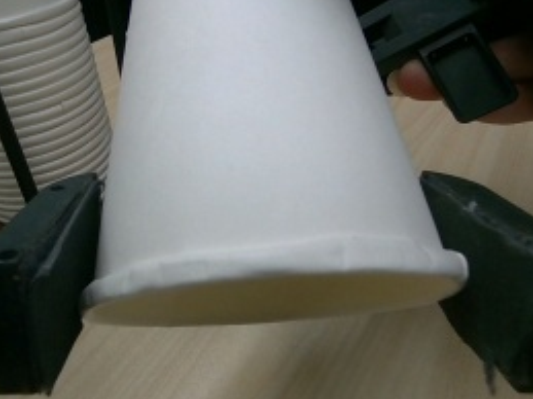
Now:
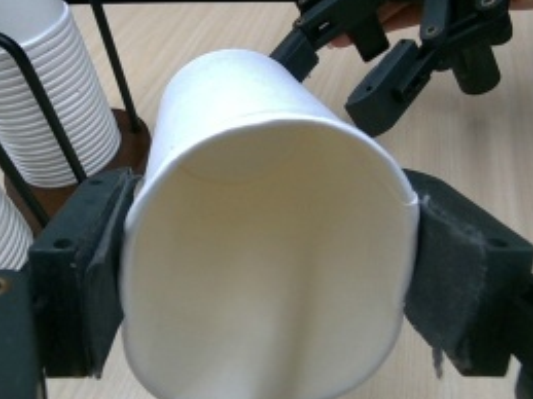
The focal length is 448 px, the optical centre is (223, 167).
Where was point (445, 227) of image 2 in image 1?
on the gripper
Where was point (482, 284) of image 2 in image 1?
on the gripper
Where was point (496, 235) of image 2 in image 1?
on the gripper
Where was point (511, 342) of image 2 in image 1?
on the gripper
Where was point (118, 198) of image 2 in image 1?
on the gripper
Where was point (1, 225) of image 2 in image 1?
out of view
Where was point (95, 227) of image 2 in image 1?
on the gripper
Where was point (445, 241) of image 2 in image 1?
on the gripper
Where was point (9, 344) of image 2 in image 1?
on the gripper
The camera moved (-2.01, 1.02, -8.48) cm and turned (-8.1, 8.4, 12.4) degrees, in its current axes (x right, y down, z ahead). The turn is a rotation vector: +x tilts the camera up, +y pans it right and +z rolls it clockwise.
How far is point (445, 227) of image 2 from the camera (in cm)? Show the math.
In image 1: it moves with the camera, so can't triangulate
Depth by eye ≈ 7.0 cm
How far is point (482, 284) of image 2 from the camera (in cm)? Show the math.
In image 1: it moves with the camera, so can't triangulate
Depth by eye ≈ 6.4 cm
